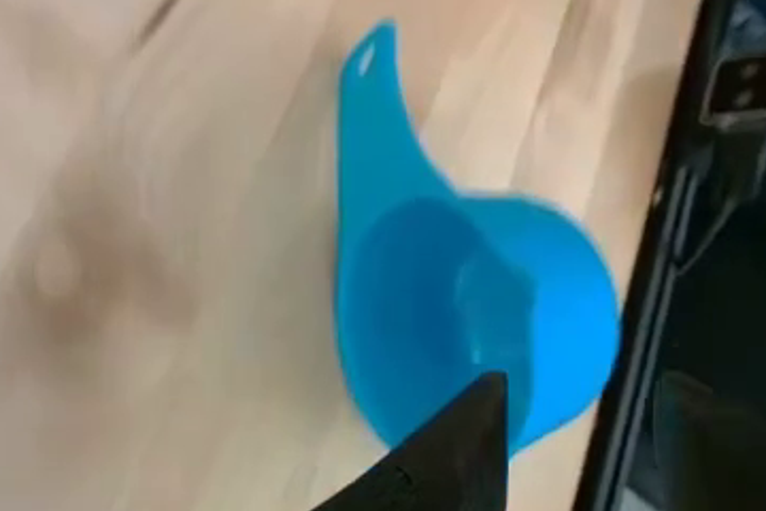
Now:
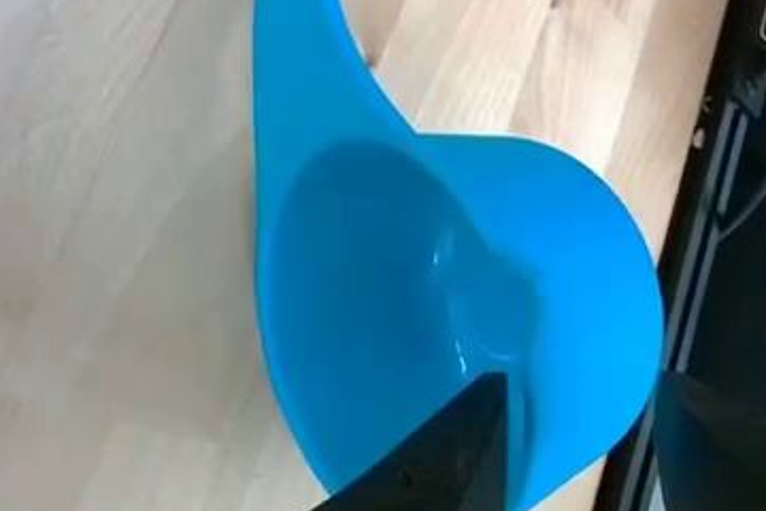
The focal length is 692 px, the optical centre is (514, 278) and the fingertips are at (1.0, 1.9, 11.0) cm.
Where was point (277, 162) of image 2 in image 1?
[356, 216]
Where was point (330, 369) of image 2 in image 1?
[387, 359]
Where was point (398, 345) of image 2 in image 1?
[434, 342]
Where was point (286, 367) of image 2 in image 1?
[357, 360]
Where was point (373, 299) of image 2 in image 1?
[417, 309]
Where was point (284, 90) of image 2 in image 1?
[359, 165]
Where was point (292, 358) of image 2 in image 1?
[362, 354]
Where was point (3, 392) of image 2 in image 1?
[178, 374]
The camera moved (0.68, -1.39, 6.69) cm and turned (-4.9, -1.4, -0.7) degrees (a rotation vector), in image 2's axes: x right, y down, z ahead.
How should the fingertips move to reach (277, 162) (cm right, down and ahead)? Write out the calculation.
Match in image 1: (356, 216)
Lens distortion: small
Without the rotation = (356, 216) rotated by (4.9, 1.4, 0.7) degrees = (373, 154)
Parallax in x = 373 − 277 = 96 px
Pixels from centre = 373 − 514 = -141 px
Depth = (focal length × move right − pixels from centre × move ahead) ÷ parallax = (692 × 0.68 − (-141) × 6.69) ÷ 96 = (470.56 − (-943.29)) ÷ 96 = 1413.85 ÷ 96 = 14.7 cm
Right of the camera = (x − centre x) × depth ÷ focal length = (277 − 514) × 14.7 ÷ 692 = -5.0 cm
Down from the camera = (y − centre y) × depth ÷ focal length = (162 − 278) × 14.7 ÷ 692 = -2.5 cm
From the fingertips = (right, down, depth) − fingertips = (-5.0, -2.5, 14.7) − (1.0, 1.9, 11.0) = (-6.0, -4.4, 3.7) cm
If I closed now, would that point be between the fingertips? no
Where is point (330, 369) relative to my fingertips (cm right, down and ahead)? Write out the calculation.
Match in image 1: (387, 359)
Lens distortion: small
Without the rotation = (387, 359) rotated by (4.9, 1.4, 0.7) degrees = (405, 298)
Parallax in x = 405 − 330 = 75 px
Pixels from centre = 405 − 514 = -109 px
Depth = (focal length × move right − pixels from centre × move ahead) ÷ parallax = (692 × 0.68 − (-109) × 6.69) ÷ 75 = (470.56 − (-729.21)) ÷ 75 = 1199.77 ÷ 75 = 16.0 cm
Right of the camera = (x − centre x) × depth ÷ focal length = (330 − 514) × 16.0 ÷ 692 = -4.3 cm
Down from the camera = (y − centre y) × depth ÷ focal length = (369 − 278) × 16.0 ÷ 692 = 2.1 cm
From the fingertips = (right, down, depth) − fingertips = (-4.3, 2.1, 16.0) − (1.0, 1.9, 11.0) = (-5.3, 0.2, 5.0) cm
If I closed now, would that point be between the fingertips? no
